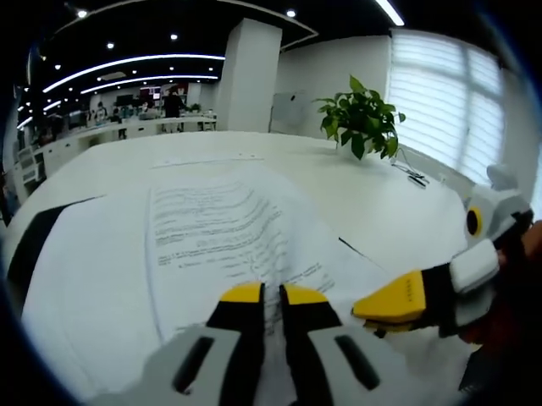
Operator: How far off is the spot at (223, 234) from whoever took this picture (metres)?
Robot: 0.164 metres
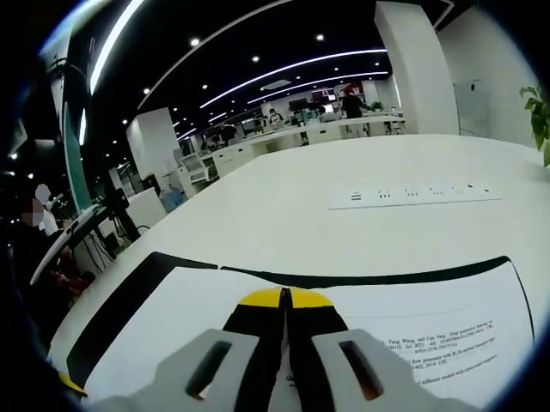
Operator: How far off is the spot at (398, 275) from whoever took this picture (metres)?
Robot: 0.113 metres
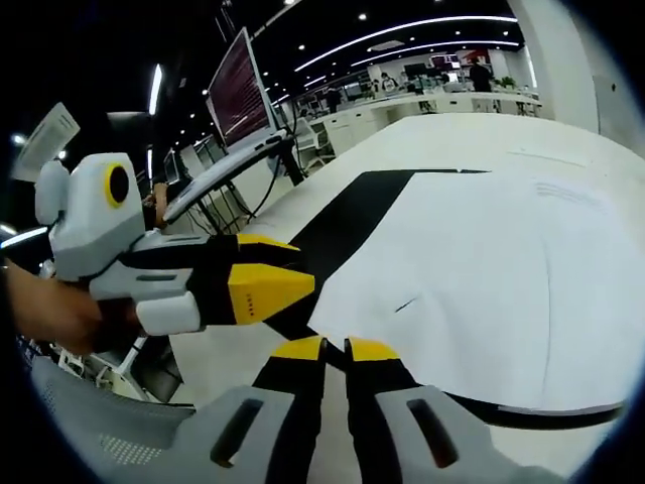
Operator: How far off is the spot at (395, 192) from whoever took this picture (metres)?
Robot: 0.288 metres
